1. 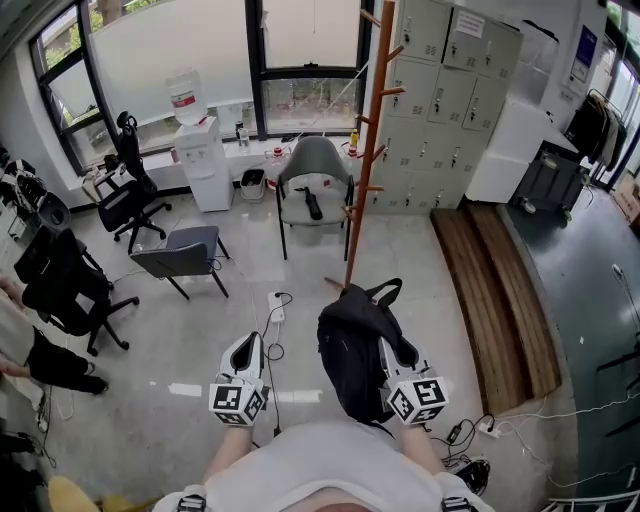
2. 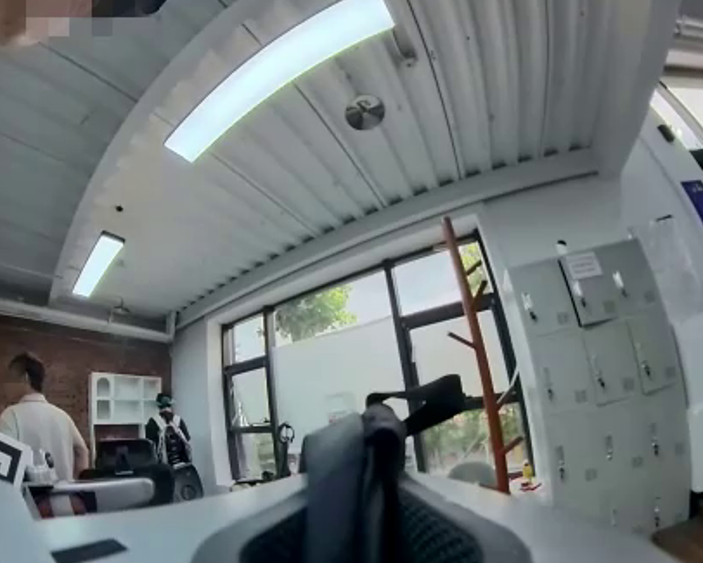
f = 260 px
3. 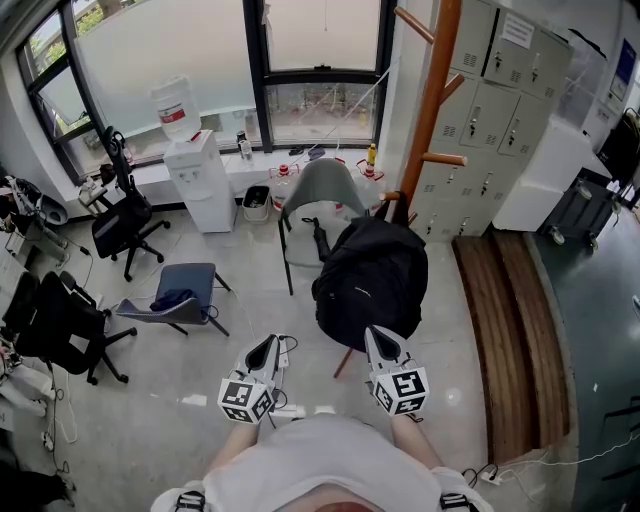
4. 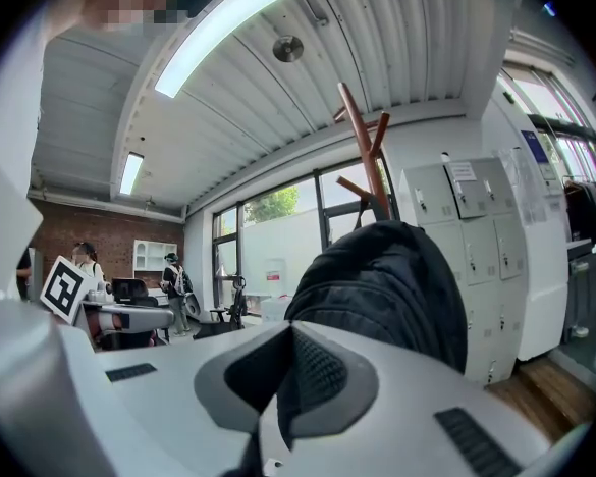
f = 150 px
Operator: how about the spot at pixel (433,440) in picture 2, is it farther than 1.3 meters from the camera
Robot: yes
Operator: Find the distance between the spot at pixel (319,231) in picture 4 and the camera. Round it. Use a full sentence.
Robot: As far as I can tell, the spot at pixel (319,231) in picture 4 is 2.1 meters from the camera.
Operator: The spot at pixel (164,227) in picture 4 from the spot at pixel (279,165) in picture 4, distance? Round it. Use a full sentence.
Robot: The real-world distance between the spot at pixel (164,227) in picture 4 and the spot at pixel (279,165) in picture 4 is approximately 3.2 meters.
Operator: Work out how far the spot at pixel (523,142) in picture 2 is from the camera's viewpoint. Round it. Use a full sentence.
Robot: The range from the camera to the spot at pixel (523,142) in picture 2 is 1.9 meters.
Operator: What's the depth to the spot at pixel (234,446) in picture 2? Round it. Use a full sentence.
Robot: From the lens, the spot at pixel (234,446) in picture 2 is about 2.9 meters away.
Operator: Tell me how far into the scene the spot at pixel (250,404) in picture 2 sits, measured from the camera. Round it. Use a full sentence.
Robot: From the lens, the spot at pixel (250,404) in picture 2 is about 3.0 meters away.
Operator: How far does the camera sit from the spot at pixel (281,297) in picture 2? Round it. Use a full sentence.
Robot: From where the picture was taken, the spot at pixel (281,297) in picture 2 is about 3.2 meters away.
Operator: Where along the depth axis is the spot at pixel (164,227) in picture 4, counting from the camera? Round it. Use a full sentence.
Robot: Measured from the camera, the spot at pixel (164,227) in picture 4 is 3.1 meters away.
